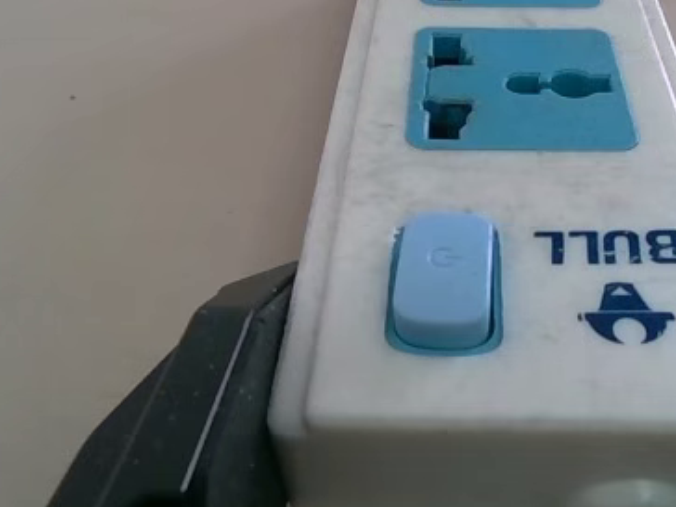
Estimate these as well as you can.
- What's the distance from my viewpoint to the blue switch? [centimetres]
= 7.9
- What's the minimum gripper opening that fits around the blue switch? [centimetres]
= 1.2
